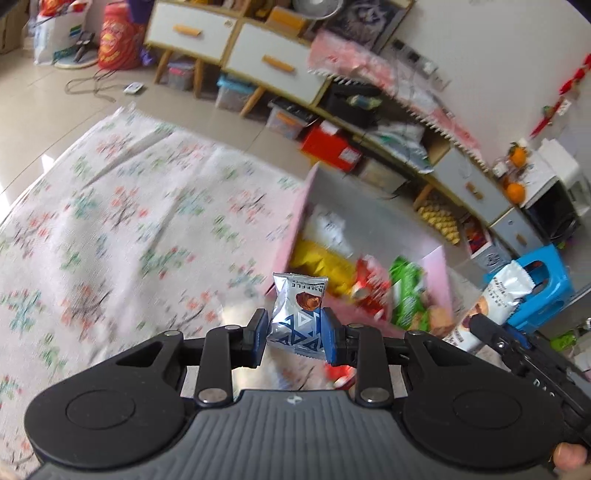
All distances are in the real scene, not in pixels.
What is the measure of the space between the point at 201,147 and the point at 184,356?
321mm

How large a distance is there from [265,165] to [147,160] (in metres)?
0.16

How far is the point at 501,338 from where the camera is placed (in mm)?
157

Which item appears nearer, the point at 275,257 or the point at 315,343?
the point at 315,343

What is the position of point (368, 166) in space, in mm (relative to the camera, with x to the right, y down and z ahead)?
(311, -352, 1076)

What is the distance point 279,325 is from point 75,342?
173mm

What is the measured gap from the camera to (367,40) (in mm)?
850

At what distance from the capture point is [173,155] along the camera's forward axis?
313 mm

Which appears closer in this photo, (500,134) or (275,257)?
(275,257)

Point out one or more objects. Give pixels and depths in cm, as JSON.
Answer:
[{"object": "glossy silver foil packet", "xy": [298, 314], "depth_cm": 14.5}, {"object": "flowered table cloth", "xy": [111, 222], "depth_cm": 23.2}]

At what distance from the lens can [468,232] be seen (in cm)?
132.3

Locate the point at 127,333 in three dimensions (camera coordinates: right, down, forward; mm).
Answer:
(-135, 67, 189)

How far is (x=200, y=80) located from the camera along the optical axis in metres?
0.91

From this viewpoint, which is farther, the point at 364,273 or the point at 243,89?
the point at 243,89

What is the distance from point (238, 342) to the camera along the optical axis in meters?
0.10

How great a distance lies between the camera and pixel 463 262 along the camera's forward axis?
3.860ft

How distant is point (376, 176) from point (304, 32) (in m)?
0.66

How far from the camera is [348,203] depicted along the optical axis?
390 mm
